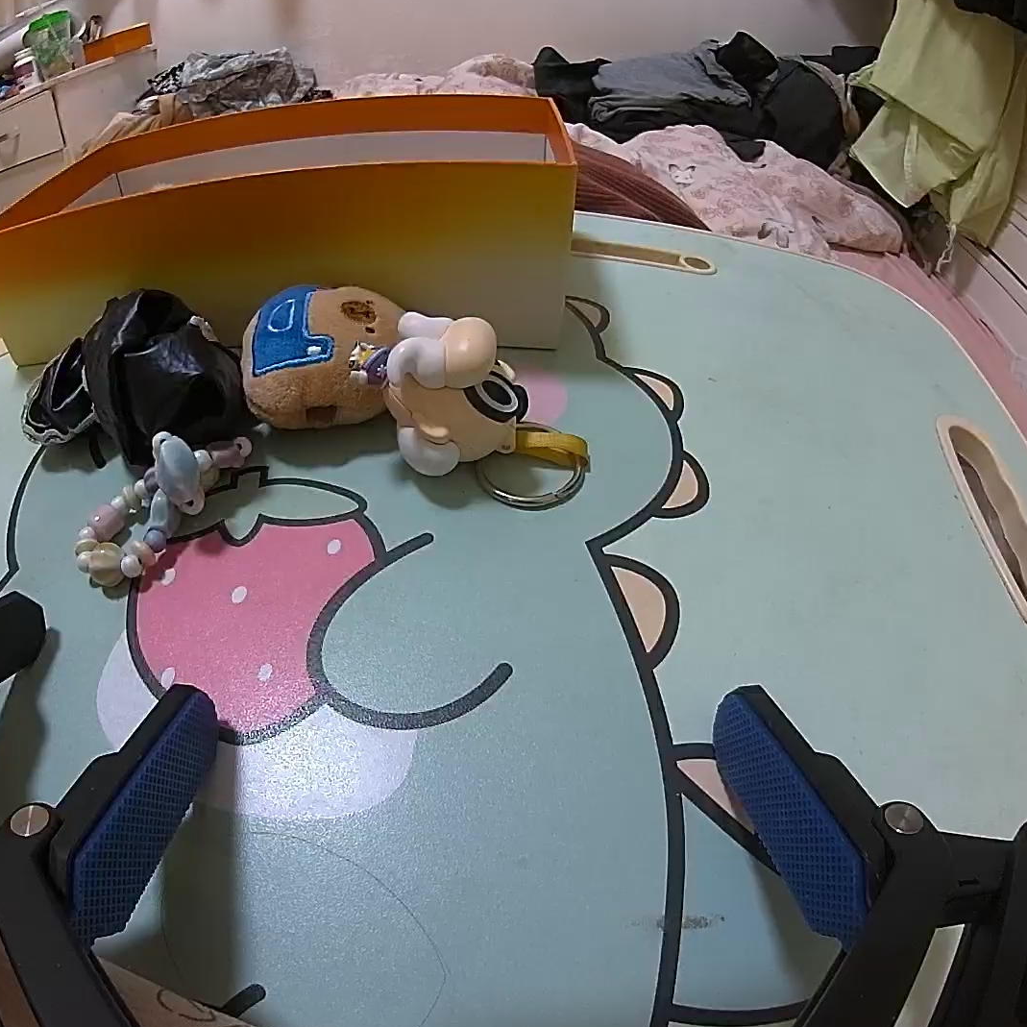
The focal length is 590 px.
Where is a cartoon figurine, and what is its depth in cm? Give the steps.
Pixel: (457, 406)
Endpoints: (400, 318), (487, 455)
Size in the image = √((487 − 400)² + (455 − 318)²) = 162 px
Actual size ≈ 4.0 cm
Depth = focal length × actual size ÷ size in the image = 590 × 4.0 ÷ 162 = 14.6 cm
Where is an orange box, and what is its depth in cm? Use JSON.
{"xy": [430, 203], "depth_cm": 15.3}
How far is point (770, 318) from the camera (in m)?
0.218
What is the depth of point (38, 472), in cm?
16.1
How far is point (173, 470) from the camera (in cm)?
12.8
